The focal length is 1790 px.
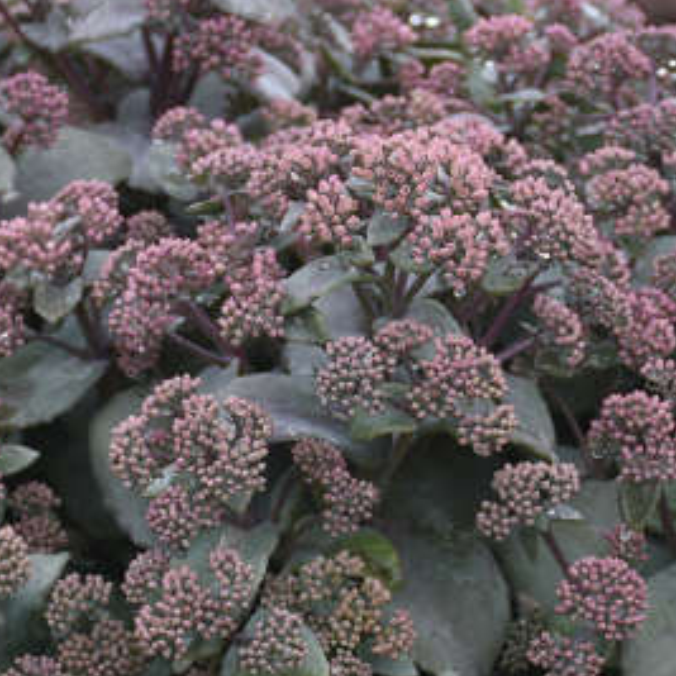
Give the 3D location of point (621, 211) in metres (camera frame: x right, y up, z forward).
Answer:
(0.33, 0.15, 2.10)

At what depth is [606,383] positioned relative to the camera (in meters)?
2.13

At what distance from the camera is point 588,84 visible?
7.65ft

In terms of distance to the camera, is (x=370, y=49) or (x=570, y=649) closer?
(x=570, y=649)

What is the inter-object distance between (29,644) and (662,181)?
899 millimetres

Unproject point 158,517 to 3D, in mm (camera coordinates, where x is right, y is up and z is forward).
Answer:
(-179, -179, 1778)

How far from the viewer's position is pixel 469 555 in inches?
75.9

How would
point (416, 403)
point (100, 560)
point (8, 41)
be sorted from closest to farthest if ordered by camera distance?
point (416, 403) → point (100, 560) → point (8, 41)

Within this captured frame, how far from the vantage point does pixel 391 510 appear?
1.97 metres

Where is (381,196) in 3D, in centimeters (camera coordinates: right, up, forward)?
(4, 14, 184)

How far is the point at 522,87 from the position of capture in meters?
2.44

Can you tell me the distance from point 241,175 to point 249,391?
0.26 metres

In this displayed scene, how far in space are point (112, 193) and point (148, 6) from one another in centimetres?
27

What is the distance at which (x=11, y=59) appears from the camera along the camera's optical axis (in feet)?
8.18

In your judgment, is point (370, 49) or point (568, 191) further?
point (370, 49)

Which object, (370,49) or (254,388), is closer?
(254,388)

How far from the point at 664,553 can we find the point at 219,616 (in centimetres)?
57

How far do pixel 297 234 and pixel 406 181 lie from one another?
156 mm

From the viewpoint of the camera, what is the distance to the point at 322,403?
185 centimetres

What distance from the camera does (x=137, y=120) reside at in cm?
237

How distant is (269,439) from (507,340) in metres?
0.47

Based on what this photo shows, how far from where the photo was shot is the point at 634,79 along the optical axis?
2353mm

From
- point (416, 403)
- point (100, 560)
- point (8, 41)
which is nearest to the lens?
point (416, 403)
